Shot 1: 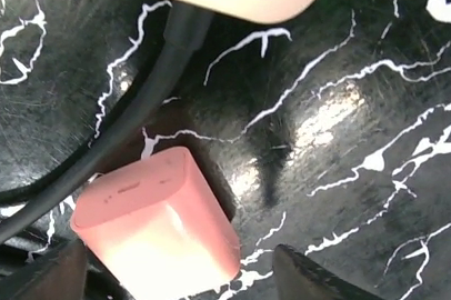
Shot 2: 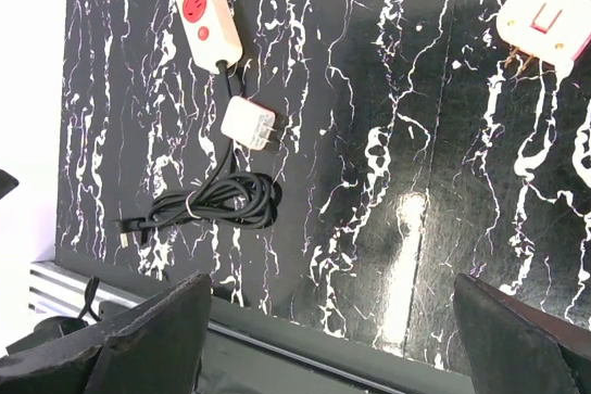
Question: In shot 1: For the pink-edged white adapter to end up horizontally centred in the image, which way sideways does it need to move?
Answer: Right.

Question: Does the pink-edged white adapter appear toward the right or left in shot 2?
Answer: Right.

